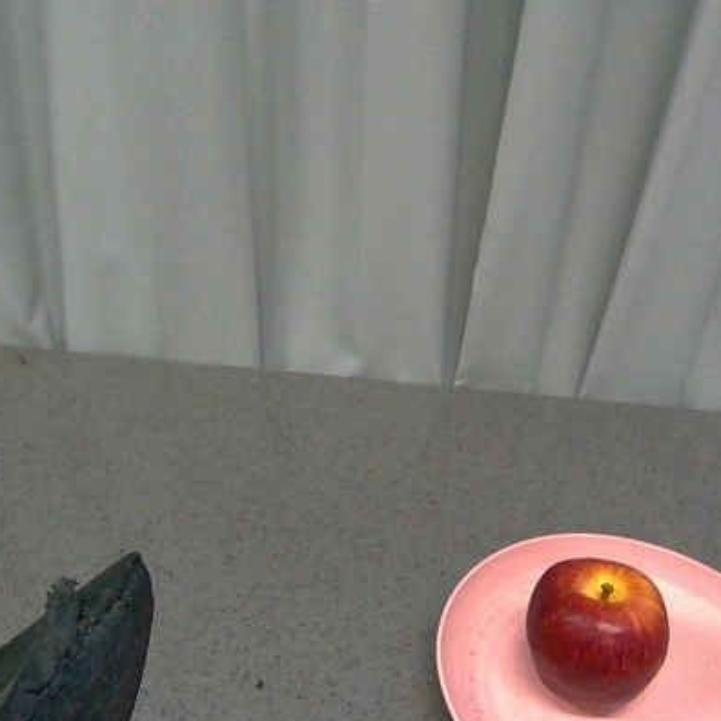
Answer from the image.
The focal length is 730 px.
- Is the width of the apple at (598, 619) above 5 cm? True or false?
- true
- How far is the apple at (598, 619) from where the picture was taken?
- 0.381 m
